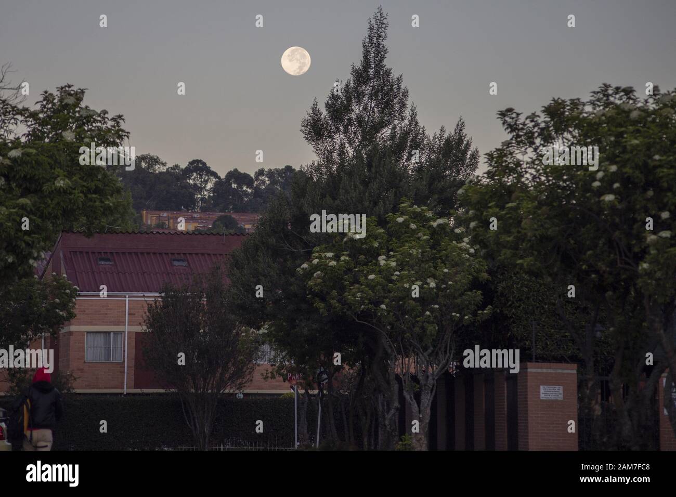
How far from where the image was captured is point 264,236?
24391 millimetres

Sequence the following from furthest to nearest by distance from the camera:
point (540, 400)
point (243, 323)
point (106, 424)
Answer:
point (106, 424)
point (243, 323)
point (540, 400)

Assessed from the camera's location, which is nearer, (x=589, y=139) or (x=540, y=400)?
(x=589, y=139)

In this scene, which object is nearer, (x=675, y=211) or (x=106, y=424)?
(x=675, y=211)

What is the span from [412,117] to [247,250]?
5.63 metres

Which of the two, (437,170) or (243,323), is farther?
(243,323)

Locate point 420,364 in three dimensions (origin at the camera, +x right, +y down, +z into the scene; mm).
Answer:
(1902, 2666, 21531)

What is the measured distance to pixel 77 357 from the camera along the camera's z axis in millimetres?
39625

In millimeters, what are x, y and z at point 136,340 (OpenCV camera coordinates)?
(-8606, 3920, 40094)

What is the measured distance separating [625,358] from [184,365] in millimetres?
19561

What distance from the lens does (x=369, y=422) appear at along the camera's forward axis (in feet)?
84.8

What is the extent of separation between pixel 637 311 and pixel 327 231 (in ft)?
27.5

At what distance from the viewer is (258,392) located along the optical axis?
40500mm

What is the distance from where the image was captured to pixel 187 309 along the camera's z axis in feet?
108

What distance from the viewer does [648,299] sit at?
48.4ft

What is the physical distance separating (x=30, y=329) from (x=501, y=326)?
1702 cm

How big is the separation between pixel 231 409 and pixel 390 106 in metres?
16.4

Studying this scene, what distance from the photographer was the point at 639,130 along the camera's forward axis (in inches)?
596

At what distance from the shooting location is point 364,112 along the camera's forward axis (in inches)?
989

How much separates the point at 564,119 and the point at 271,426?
23.5 meters

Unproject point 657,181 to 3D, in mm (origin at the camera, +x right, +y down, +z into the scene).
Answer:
(4925, -1038, 14469)

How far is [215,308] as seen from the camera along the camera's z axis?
32969mm

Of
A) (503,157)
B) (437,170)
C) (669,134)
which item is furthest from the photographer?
(437,170)
